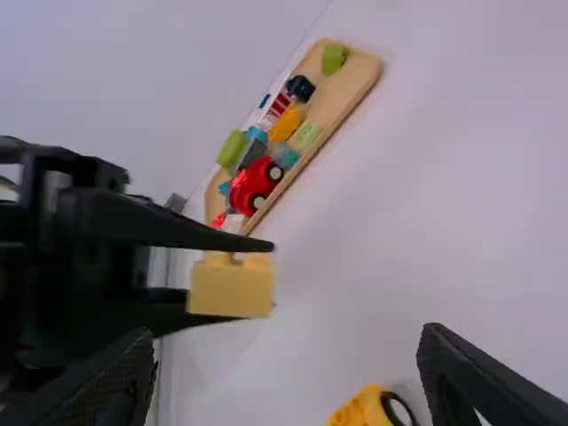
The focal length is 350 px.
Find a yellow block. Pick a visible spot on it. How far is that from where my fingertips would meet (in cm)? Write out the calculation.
Where the fingertips would meet: pixel (287, 344), depth ≈ 9.5 cm
Yellow block: pixel (229, 287), depth ≈ 13.6 cm
Ahead = object depth - fingertip depth = 13.6 - 9.5 = 4.1 cm
Right of the fingertips ≈ -2.2 cm
Down from the fingertips ≈ -0.7 cm
Distance = √(ahead² + right² + down²) = √(4.1² + (-2.2)² + (-0.7)²) = 4.7 cm
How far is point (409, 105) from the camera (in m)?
0.36
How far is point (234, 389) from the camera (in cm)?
36.8
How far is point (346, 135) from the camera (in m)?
0.43
